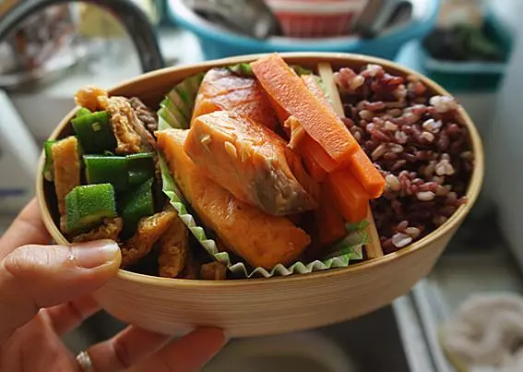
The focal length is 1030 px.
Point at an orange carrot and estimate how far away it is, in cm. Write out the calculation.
Position in the image: (359, 156)
Opposite edges: (307, 75), (379, 196)
Size in the image = √((379 − 307)² + (196 − 75)²) = 141 px
Real size ≈ 5.6 cm
Distance = focal length × real size ÷ size in the image = 1030 × 5.6 ÷ 141 = 40.9 cm
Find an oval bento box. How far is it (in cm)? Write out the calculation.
Position in the image: (268, 293)
Opposite edges: (58, 241), (453, 234)
Size in the image = √((453 − 58)² + (241 − 234)²) = 395 px
Real size ≈ 16.6 cm
Distance = focal length × real size ÷ size in the image = 1030 × 16.6 ÷ 395 = 43.3 cm
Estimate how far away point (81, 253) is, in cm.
40.4
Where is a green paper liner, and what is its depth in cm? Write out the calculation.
Position in the image: (243, 269)
Opposite edges: (163, 191), (361, 258)
Size in the image = √((361 − 163)² + (258 − 191)²) = 209 px
Real size ≈ 8.4 cm
Distance = focal length × real size ÷ size in the image = 1030 × 8.4 ÷ 209 = 41.4 cm
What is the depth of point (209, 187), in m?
0.416
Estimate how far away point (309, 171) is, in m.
0.417
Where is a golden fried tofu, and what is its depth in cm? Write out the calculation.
Position in the image: (65, 169)
Opposite edges: (63, 224), (67, 137)
Size in the image = √((67 − 63)² + (224 − 137)²) = 87 px
Real size ≈ 3.6 cm
Distance = focal length × real size ÷ size in the image = 1030 × 3.6 ÷ 87 = 42.6 cm
